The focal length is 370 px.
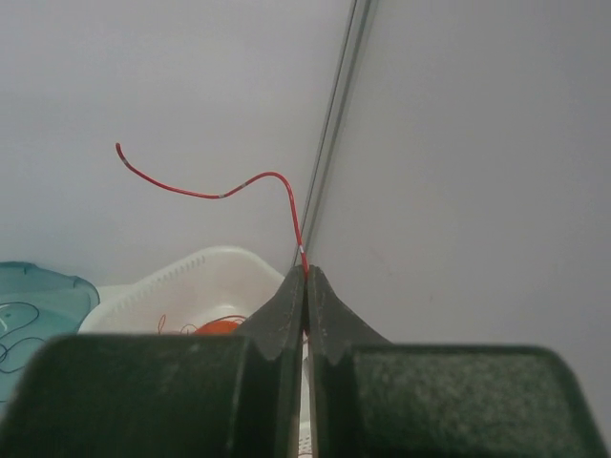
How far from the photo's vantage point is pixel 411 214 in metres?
0.50

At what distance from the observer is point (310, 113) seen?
68.1cm

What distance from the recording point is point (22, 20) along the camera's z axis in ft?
1.58

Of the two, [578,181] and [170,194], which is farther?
[170,194]

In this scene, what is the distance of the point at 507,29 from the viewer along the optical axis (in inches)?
14.23

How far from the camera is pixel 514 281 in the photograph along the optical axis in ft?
1.16

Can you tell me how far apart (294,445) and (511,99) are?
1.273 feet

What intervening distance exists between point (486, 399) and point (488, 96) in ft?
1.40

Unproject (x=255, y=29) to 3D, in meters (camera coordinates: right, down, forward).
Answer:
(-0.079, -0.314, 0.567)

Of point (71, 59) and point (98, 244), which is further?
point (98, 244)

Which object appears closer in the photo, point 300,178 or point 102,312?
point 102,312

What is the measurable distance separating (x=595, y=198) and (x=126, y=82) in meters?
0.60

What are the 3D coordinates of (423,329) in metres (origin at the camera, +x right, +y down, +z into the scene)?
(0.152, 0.125, 0.485)

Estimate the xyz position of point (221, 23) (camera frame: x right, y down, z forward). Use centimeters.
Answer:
(-12.7, -31.2, 54.8)

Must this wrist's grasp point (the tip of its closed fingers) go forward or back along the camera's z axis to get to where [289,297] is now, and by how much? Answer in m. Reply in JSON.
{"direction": "back", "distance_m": 0.044}

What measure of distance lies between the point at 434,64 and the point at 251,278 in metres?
0.50

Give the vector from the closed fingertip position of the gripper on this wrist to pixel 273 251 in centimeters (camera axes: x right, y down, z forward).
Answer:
(-7.7, 2.4, 73.0)

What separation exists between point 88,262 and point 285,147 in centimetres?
46.3

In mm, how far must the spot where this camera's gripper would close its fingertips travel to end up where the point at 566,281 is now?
270

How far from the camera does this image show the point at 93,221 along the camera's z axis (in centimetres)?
69.4

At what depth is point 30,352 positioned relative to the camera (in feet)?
2.13

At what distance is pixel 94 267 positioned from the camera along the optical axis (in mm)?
760

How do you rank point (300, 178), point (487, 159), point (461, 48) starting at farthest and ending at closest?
point (300, 178) → point (461, 48) → point (487, 159)

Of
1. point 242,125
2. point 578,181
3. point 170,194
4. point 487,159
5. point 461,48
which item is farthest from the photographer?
point 170,194

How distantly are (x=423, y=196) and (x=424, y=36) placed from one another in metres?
0.20

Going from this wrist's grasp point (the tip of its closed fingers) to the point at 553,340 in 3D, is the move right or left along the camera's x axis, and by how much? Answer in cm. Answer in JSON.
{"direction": "right", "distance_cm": 21.5}

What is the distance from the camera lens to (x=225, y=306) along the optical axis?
79.4cm
